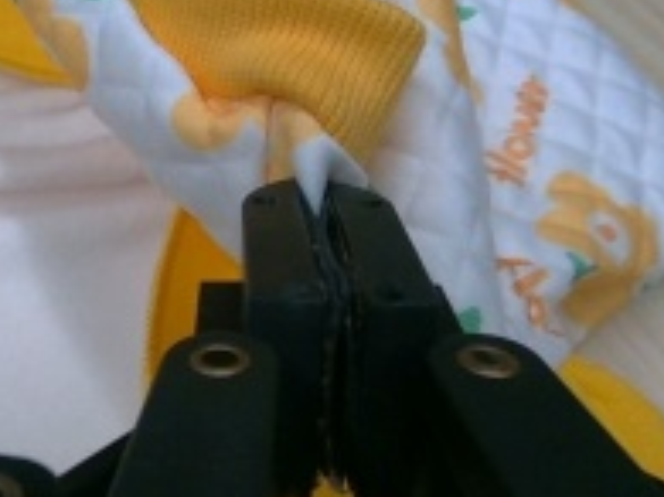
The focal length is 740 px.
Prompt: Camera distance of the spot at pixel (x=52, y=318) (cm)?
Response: 15.4 centimetres

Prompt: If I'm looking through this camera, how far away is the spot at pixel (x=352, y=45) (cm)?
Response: 9.4 centimetres

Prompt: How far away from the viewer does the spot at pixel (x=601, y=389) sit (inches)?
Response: 6.1 inches

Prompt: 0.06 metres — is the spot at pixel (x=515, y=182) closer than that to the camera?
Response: No

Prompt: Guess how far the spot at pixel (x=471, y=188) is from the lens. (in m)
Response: 0.104 metres

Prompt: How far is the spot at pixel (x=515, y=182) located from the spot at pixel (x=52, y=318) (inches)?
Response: 3.9 inches

